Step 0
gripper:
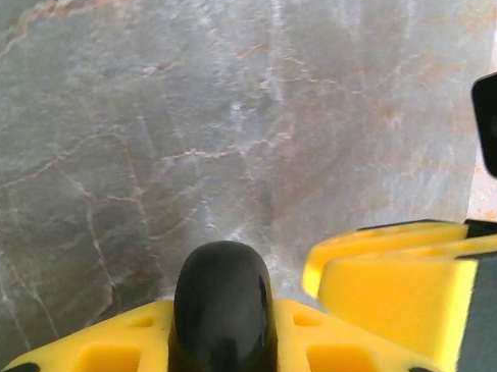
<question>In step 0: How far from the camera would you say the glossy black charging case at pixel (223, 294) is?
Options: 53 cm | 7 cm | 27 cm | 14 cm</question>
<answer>7 cm</answer>
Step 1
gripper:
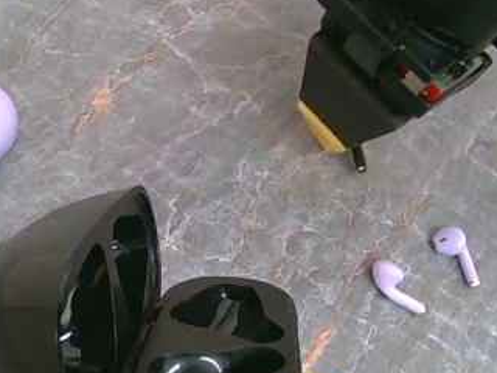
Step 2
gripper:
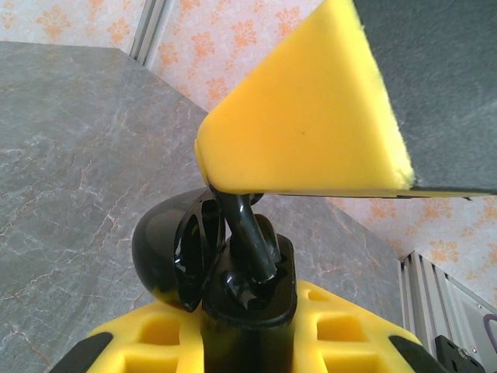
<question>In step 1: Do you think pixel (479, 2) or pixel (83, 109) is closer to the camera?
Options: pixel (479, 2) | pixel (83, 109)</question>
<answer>pixel (479, 2)</answer>
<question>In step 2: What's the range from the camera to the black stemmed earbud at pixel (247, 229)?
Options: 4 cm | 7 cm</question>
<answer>7 cm</answer>
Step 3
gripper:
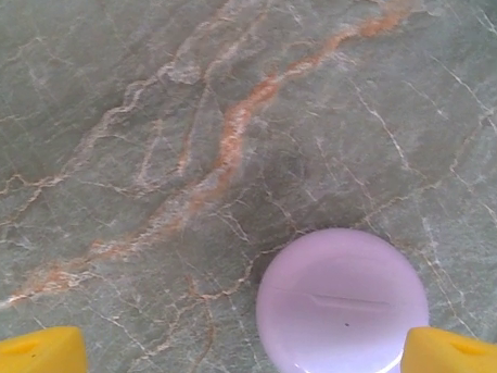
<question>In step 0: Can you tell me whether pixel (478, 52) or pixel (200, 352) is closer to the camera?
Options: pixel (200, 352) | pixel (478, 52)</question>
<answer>pixel (200, 352)</answer>
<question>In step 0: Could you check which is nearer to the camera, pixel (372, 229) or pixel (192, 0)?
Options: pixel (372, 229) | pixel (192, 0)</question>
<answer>pixel (192, 0)</answer>
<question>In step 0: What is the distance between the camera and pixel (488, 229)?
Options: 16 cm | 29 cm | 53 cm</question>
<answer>16 cm</answer>
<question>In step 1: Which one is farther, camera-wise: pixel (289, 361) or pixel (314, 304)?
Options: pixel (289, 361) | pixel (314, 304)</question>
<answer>pixel (314, 304)</answer>
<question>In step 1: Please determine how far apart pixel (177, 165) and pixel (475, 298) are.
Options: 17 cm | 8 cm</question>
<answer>17 cm</answer>
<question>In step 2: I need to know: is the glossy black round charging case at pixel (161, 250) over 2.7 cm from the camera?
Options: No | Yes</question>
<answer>Yes</answer>
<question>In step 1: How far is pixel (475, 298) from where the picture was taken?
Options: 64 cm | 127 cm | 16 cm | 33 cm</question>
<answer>33 cm</answer>
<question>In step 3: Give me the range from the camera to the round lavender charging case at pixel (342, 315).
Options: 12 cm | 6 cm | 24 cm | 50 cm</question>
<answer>12 cm</answer>
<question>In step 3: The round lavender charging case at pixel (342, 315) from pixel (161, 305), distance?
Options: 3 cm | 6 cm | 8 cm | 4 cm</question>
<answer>6 cm</answer>
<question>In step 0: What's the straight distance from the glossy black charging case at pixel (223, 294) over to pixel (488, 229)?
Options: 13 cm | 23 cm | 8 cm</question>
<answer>13 cm</answer>
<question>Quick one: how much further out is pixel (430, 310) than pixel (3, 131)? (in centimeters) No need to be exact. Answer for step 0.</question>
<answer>3 cm</answer>
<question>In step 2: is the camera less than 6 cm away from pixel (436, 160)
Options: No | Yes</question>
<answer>Yes</answer>
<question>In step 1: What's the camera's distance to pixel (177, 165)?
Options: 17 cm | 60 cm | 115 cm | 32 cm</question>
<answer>32 cm</answer>
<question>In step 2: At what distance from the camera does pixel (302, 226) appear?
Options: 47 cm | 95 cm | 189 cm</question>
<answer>47 cm</answer>
